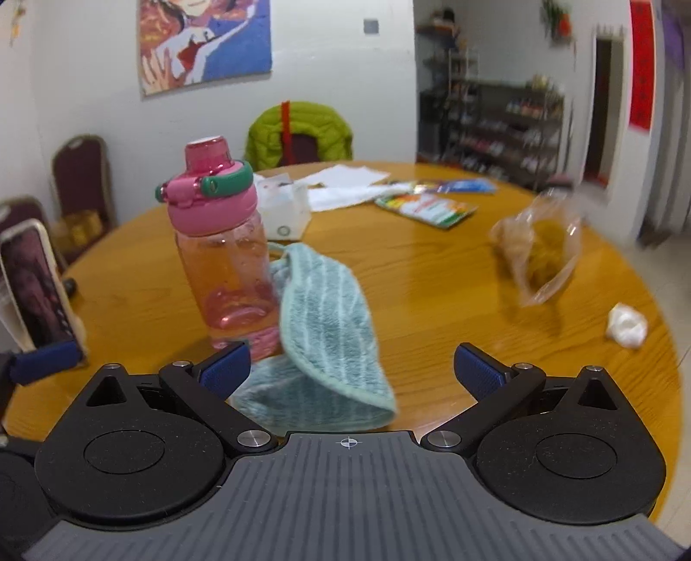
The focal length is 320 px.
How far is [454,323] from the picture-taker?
0.313 meters

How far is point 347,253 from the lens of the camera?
0.436m

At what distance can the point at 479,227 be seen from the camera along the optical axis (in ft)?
1.627

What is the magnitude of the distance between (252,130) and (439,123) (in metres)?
2.986

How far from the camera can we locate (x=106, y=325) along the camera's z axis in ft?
1.036

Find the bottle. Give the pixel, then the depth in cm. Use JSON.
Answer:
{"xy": [228, 268], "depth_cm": 22.8}

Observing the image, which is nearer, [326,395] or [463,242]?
[326,395]

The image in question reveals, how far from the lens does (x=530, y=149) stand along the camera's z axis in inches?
99.52

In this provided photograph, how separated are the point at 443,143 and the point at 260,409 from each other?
4.072m

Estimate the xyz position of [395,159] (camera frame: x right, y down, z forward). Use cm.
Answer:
(25.5, -69.6, 188.6)

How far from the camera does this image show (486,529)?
0.124 feet

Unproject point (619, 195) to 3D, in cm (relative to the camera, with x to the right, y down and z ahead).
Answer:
(213.0, -62.0, 188.1)

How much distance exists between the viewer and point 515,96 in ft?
8.120

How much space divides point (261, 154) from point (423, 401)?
146.9 centimetres

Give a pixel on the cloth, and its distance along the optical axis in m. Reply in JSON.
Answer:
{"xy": [328, 327], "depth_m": 0.219}

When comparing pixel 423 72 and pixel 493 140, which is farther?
pixel 423 72

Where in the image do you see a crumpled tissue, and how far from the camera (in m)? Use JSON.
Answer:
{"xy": [626, 325], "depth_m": 0.261}

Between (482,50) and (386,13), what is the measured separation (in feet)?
6.705

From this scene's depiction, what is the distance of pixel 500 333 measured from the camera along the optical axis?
295 millimetres

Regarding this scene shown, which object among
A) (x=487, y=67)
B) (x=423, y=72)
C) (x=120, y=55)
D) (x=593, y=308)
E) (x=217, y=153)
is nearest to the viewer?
(x=217, y=153)
